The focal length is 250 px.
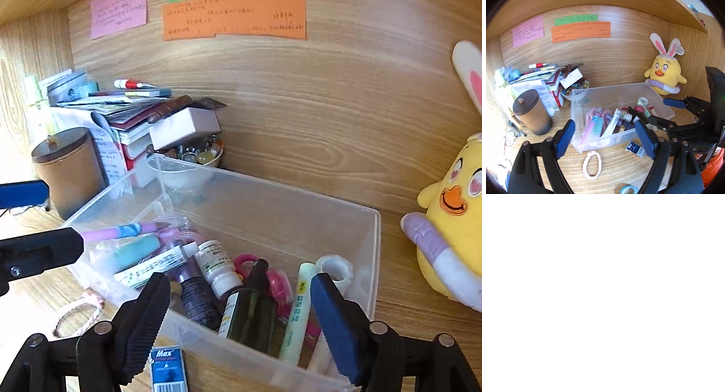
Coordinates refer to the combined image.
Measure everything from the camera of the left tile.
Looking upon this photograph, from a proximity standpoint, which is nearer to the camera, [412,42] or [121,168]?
[412,42]

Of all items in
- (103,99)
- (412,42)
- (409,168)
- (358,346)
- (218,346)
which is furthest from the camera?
(103,99)

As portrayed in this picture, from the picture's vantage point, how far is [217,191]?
27.3 centimetres

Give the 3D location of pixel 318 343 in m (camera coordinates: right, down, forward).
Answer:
(0.063, 0.116, 0.170)

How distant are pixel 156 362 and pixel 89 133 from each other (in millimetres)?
300

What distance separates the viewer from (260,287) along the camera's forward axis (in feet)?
0.63

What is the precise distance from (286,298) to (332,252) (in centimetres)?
8.4

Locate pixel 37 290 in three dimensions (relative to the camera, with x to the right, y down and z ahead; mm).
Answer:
(-241, 105, 209)

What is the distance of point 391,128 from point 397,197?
100 millimetres

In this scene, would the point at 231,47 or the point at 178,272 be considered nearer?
the point at 178,272

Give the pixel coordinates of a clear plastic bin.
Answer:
[374,237]

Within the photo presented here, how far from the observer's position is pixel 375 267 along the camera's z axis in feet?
0.51

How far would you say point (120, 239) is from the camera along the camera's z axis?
21.7cm

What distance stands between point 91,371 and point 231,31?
1.150 ft

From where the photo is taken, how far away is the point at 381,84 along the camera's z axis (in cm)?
24.2

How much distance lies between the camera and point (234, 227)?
0.959 feet

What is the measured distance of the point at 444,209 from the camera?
0.18m

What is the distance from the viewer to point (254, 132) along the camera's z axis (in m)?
0.35
